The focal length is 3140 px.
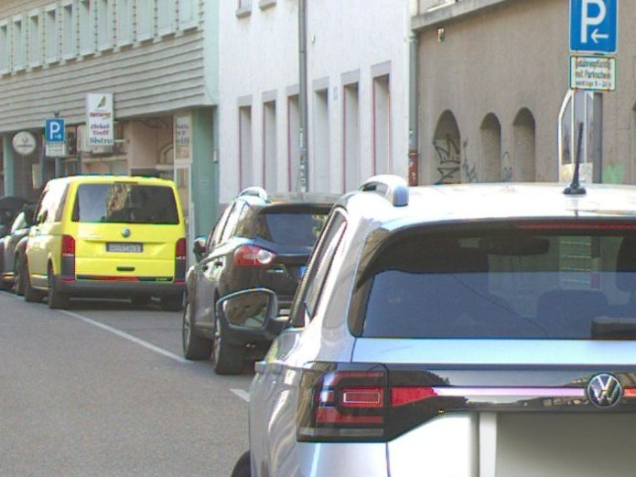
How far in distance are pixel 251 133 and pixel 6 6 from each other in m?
24.7

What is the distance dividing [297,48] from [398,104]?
802 centimetres

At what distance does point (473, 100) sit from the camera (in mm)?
34912

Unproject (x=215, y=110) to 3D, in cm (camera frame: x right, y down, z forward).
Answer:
(-181, -226, 5565)

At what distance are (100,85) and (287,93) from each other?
53.4 ft

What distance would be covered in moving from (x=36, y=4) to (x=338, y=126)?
28.4 m

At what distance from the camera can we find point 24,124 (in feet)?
239

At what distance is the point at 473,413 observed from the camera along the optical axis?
796 centimetres

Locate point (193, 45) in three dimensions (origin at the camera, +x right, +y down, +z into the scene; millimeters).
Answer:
(-2183, -3360, 54993)

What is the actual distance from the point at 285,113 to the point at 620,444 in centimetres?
4038

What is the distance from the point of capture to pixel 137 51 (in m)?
60.2

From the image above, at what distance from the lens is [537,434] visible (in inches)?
315

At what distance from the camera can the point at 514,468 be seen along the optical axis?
7.98 metres

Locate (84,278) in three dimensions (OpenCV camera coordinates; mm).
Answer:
(-3265, 554, 43932)

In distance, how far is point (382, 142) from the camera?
41.5 metres

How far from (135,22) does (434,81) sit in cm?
2411

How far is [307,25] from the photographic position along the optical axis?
1830 inches

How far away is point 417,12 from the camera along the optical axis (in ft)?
125
